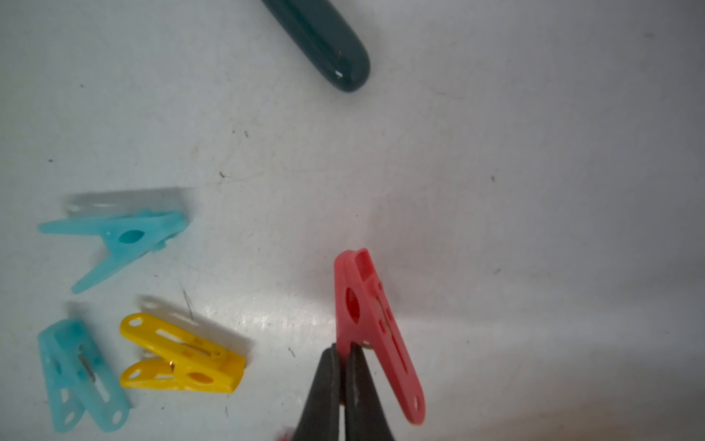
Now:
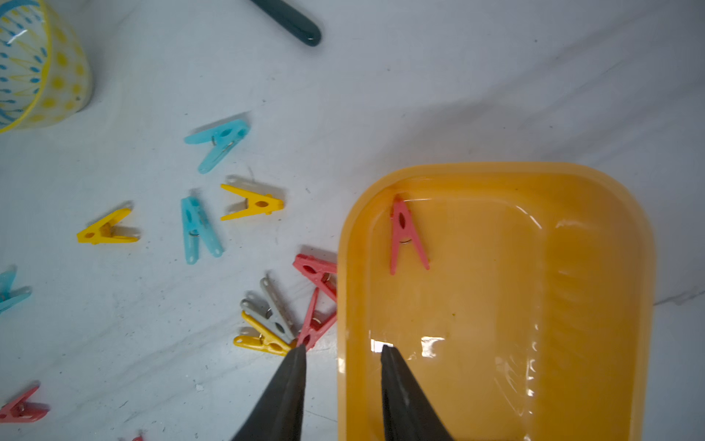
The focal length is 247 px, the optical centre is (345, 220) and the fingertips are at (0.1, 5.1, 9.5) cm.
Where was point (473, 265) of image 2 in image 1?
out of view
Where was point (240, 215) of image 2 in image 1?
[158, 385]
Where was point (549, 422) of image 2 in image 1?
out of view
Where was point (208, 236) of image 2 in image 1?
[96, 395]
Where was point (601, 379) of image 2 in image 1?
out of view
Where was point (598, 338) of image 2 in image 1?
out of view
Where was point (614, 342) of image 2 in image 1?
out of view
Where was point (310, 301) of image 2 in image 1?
out of view
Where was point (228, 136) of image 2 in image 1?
[136, 245]
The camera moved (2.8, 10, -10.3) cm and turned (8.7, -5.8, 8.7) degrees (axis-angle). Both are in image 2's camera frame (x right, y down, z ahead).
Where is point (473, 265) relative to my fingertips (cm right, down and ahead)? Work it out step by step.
Same point in image 1: out of view, so can't triangulate
Depth ≈ 19.5 cm
Right of the camera ≈ 10.1 cm
Down from the camera ≈ 3.3 cm
Offset = (right, down, depth) − fingertips = (10.1, 3.3, 19.5) − (0.1, 5.1, 9.5) = (10.0, -1.8, 10.0) cm
Would closing now pinch that exact spot? no
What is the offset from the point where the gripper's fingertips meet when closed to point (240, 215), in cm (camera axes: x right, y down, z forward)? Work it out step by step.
Same point in image 1: (158, 385)
Lens distortion: small
Without the rotation = (158, 385) rotated by (-8.7, 5.8, -8.7) degrees = (205, 459)
Disparity in y = 459 − 215 = 244 px
Pixels from centre = 459 − 220 = 239 px
Depth = (focal length × move down − pixels from centre × move ahead) ÷ disparity = (247 × 10 − 239 × (-10.3)) ÷ 244 = (2470 − (-2461.7)) ÷ 244 = 4931.7 ÷ 244 = 20.2 cm
Right of the camera = (x − centre x) × depth ÷ focal length = (240 − 345) × 20.2 ÷ 247 = -8.6 cm
Down from the camera = (y − centre y) × depth ÷ focal length = (215 − 220) × 20.2 ÷ 247 = -0.4 cm
Offset = (right, down, depth) − fingertips = (-8.6, -0.4, 20.2) − (0.1, 5.1, 9.5) = (-8.7, -5.5, 10.7) cm
Would closing now pinch that exact spot? no
